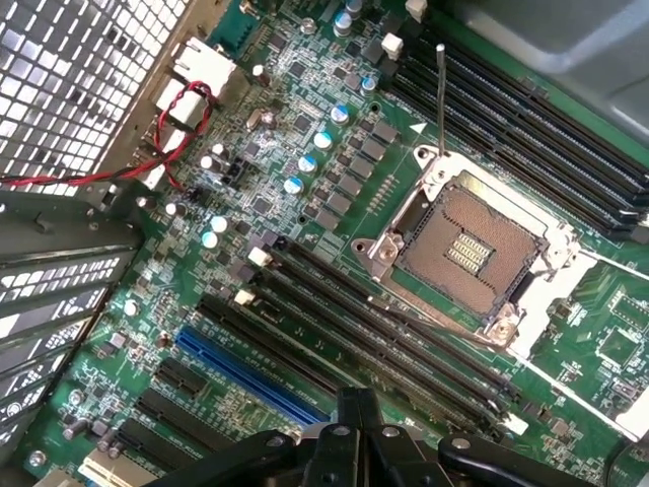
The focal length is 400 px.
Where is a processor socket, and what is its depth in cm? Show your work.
Position in the image: (466, 245)
Opposite edges: (420, 220), (518, 284)
Size in pixels = √((518 − 420)² + (284 − 220)²) = 117 px
Actual size ≈ 5.9 cm
Distance = focal length × actual size ÷ size in pixels = 400 × 5.9 ÷ 117 = 20.2 cm
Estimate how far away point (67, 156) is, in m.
0.152
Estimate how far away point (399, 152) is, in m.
0.201
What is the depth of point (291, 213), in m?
0.205
